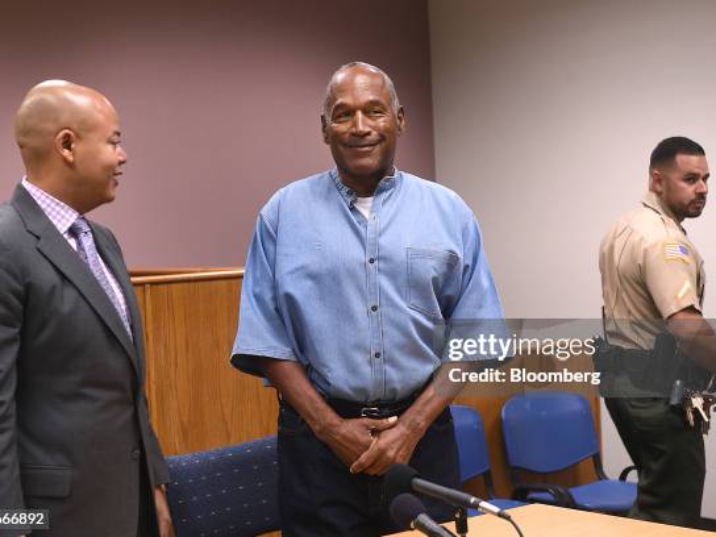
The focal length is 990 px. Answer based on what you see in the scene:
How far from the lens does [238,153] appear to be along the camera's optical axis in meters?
6.75

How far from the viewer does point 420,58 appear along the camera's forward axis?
771 cm

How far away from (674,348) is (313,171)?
367 centimetres

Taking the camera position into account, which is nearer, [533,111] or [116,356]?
[116,356]

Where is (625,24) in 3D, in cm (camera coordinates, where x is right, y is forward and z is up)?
(170, 628, 155)

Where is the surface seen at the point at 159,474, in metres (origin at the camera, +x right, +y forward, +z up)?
(-0.49, 2.44, -0.51)

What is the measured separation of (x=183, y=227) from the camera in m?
6.51

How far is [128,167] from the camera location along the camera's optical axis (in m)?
6.20

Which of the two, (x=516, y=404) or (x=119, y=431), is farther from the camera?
(x=516, y=404)

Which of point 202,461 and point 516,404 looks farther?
point 516,404

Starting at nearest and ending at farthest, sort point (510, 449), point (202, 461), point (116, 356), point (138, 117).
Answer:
point (116, 356) → point (202, 461) → point (510, 449) → point (138, 117)

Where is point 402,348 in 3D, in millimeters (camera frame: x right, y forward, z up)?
(108, 2422, -195)

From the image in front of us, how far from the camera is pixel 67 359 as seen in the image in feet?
7.12

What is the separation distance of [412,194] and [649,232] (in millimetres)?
1825

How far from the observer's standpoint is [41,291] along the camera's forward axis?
2135mm

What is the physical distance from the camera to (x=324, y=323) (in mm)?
2428

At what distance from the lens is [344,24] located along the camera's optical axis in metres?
7.32

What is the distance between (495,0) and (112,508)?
575 centimetres

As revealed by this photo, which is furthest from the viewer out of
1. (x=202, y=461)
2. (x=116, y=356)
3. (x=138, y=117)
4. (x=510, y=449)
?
(x=138, y=117)

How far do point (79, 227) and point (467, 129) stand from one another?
5399mm

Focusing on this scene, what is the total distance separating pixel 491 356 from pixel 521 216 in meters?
4.62

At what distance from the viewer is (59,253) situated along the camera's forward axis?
2197mm

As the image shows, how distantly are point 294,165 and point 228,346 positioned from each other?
310 cm
